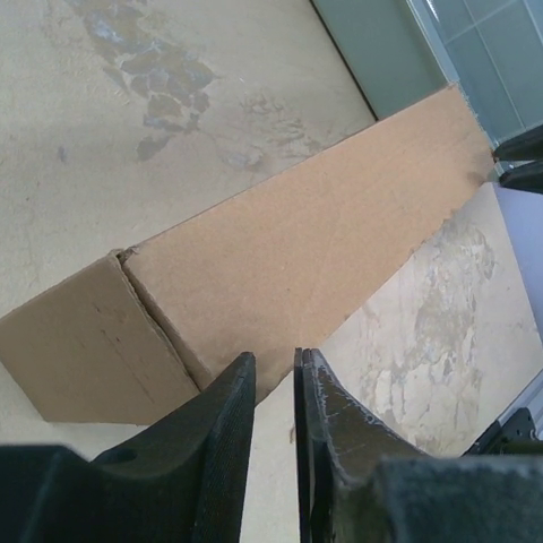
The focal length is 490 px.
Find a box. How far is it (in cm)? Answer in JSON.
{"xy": [250, 279], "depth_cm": 15.8}
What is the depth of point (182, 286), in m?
0.144
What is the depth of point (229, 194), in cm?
39.8
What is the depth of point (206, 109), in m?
0.400
